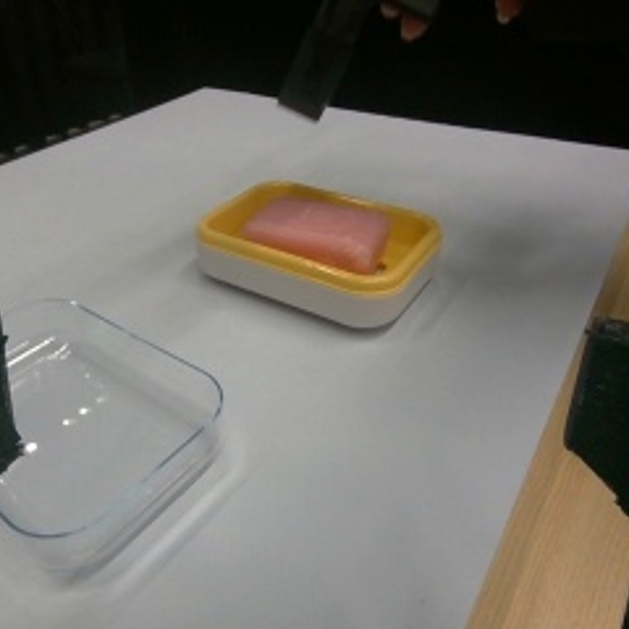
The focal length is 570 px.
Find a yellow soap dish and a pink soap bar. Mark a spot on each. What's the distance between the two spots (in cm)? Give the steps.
Yellow soap dish: at (218, 224), depth ≈ 35.4 cm
Pink soap bar: at (318, 234), depth ≈ 31.6 cm
Difference in the image plane ≈ 5.8 cm
Depth difference = 35.4 − 31.6 = 3.8 cm
Distance = √(difference in the image plane² + depth difference²) = √(5.8² + 3.8²) = 6.9 cm
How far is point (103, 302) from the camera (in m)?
0.344
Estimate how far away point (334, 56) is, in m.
0.267
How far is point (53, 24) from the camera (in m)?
2.231
